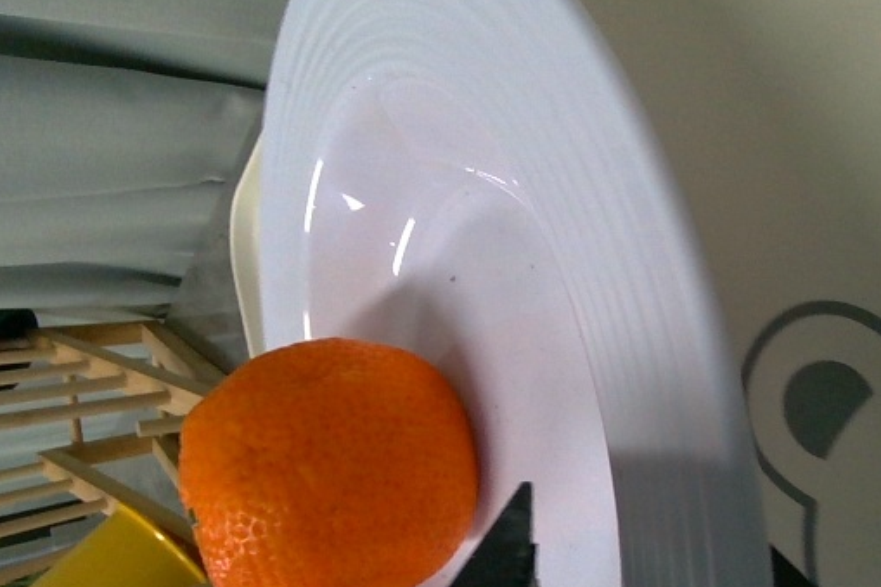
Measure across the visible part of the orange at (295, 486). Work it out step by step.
True size ~ 6.3 cm
Edge pixels: (196, 519), (469, 430)
Apparent size = sqrt((469 - 196)**2 + (519 - 430)**2) = 287 px
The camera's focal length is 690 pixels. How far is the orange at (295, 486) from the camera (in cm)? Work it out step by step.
Depth = focal length * true size / apparent size = 690 * 6.3 / 287 = 15.1 cm
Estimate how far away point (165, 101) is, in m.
0.311
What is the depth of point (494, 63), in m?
0.093
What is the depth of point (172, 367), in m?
0.500
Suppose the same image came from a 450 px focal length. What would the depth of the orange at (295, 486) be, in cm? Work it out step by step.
Depth = focal length * true size / apparent size = 450 * 6.3 / 287 = 9.9 cm
